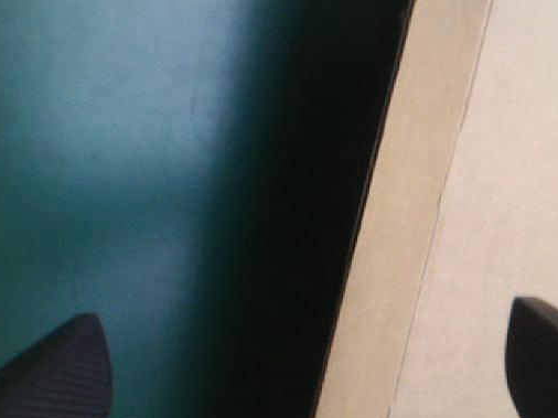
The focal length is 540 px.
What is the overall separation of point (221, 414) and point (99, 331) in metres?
0.099

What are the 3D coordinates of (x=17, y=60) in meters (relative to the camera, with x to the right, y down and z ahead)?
(-0.073, -0.042, 0.156)

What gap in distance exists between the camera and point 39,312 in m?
0.167

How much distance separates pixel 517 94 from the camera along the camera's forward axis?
243mm

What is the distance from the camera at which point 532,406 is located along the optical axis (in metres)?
0.108

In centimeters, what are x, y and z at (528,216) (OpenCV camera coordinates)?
(12.0, 0.4, 25.9)

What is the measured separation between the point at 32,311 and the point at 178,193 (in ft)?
0.181

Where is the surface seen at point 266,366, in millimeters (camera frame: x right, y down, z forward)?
(-5, 60, 207)

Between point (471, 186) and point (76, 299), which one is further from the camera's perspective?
point (471, 186)

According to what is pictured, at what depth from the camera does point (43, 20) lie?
0.518 feet

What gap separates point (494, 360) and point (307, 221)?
128mm

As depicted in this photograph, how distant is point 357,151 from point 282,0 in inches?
2.46

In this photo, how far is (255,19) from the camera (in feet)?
0.611

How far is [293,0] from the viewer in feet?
0.631

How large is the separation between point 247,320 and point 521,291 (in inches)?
5.69

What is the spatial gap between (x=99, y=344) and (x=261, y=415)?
11.0cm

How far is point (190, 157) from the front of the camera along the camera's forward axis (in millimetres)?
182

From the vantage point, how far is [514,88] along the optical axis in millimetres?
242

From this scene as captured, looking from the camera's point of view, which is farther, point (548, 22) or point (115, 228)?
point (548, 22)

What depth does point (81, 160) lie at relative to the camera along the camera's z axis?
167mm
